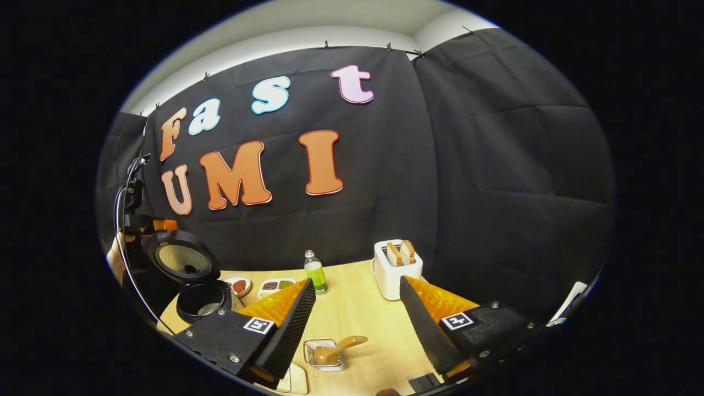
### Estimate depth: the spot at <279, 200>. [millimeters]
737 millimeters

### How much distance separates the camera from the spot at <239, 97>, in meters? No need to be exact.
0.57 meters

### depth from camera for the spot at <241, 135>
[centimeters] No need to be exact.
63 centimeters

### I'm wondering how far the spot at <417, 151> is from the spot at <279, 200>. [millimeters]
701 millimeters

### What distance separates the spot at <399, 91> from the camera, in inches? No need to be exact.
28 inches

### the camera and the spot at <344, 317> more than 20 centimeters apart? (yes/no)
yes

